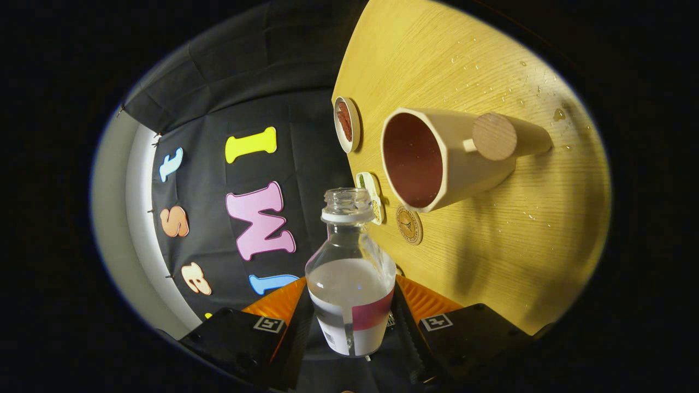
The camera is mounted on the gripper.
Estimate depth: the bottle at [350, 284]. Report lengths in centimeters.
9.4 centimeters.
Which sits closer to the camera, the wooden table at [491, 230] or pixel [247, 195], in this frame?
The wooden table at [491, 230].
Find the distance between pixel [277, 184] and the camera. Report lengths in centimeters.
76.2 centimeters.
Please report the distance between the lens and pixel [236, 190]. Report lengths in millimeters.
723 millimeters.
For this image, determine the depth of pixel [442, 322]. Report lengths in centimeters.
6.1 centimeters.
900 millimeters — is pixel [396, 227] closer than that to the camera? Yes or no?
Yes.
